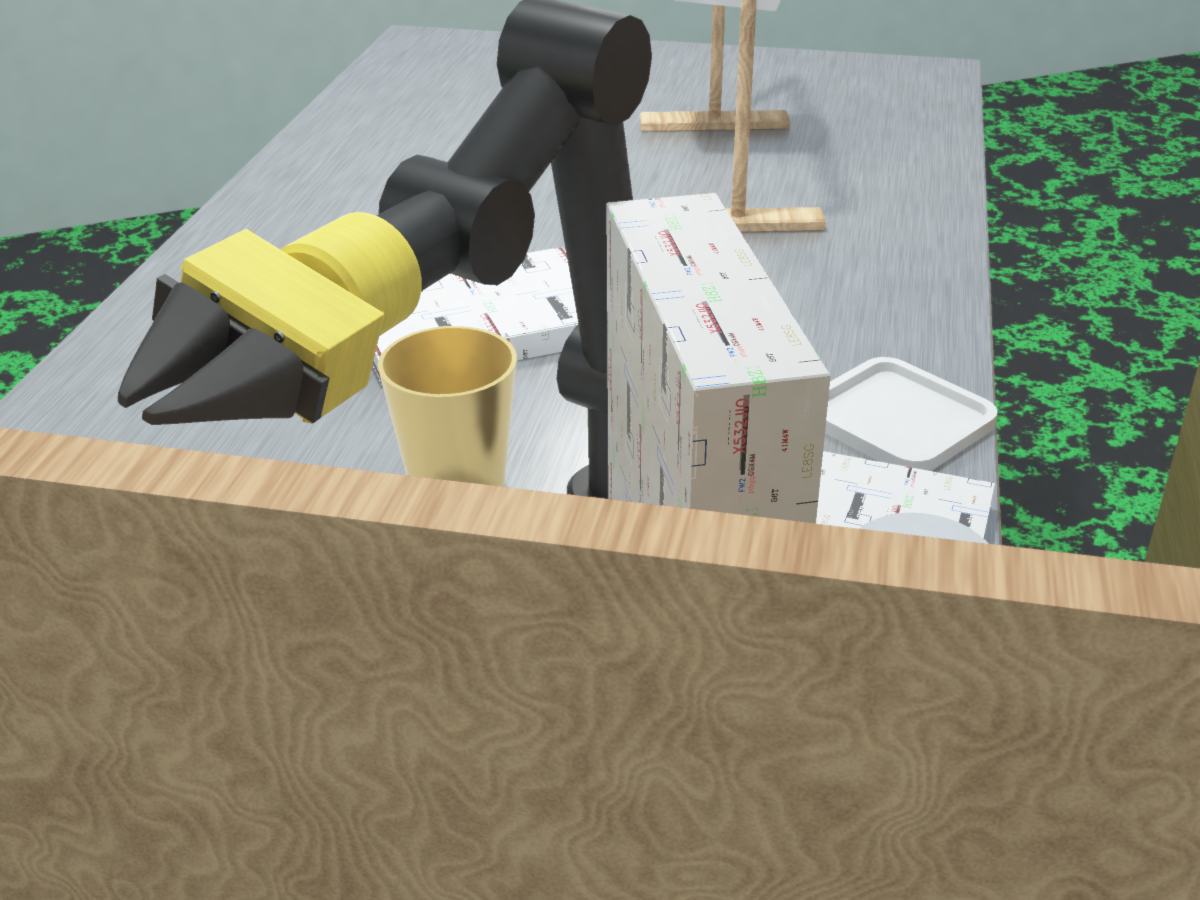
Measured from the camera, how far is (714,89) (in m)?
1.487

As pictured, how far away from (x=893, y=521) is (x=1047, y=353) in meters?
2.153

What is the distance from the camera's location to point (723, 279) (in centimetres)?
62.7

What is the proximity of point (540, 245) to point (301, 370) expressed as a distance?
729mm

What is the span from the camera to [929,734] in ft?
1.121

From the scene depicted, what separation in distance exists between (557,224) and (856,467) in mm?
478

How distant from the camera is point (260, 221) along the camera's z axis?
1.328 meters

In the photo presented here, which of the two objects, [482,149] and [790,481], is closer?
[790,481]

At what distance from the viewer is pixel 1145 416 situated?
2551 mm

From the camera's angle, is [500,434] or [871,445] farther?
[871,445]

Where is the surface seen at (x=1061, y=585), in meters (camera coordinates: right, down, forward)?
(0.105, 0.031, 0.318)

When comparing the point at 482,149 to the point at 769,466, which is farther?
the point at 482,149

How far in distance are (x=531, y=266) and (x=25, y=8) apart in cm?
225.7

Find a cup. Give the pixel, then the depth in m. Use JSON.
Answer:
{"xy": [455, 420], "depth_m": 0.881}

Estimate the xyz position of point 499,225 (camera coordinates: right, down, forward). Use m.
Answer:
(-0.050, -0.112, 0.699)

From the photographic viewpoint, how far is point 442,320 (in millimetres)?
1120

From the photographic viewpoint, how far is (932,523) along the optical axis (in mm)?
722

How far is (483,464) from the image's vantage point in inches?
36.00
